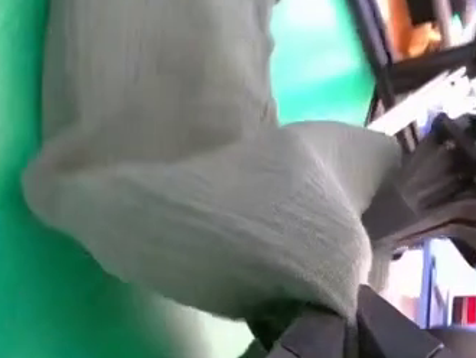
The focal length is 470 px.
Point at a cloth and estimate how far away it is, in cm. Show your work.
Position in the image: (170, 126)
Endpoints: (44, 105), (398, 159)
Size in pixels = sqrt((398 - 44)^2 + (159 - 105)^2) = 358 px
Actual size ≈ 14.3 cm
Depth = focal length * actual size / size in pixels = 470 * 14.3 / 358 = 18.8 cm
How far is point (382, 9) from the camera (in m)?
0.557
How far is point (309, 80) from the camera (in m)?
0.406
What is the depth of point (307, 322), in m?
0.082
